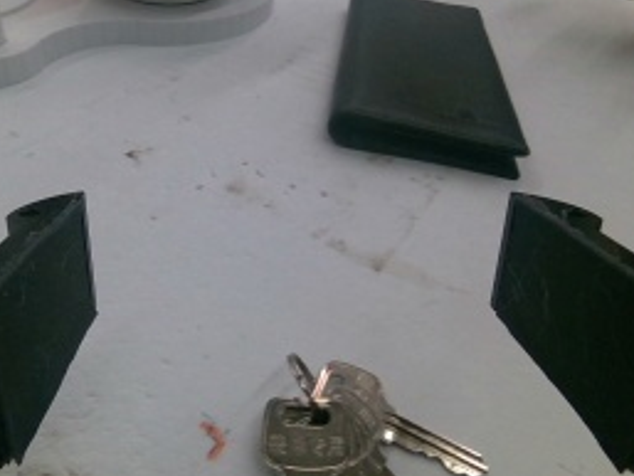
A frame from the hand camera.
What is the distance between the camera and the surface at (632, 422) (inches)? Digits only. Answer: 3.1
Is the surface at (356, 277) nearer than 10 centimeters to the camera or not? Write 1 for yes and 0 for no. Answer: 0
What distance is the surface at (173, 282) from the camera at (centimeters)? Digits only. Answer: 18.8
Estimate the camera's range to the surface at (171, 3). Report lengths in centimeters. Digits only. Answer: 33.0
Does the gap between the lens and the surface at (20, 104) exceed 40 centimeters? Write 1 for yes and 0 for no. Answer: 0
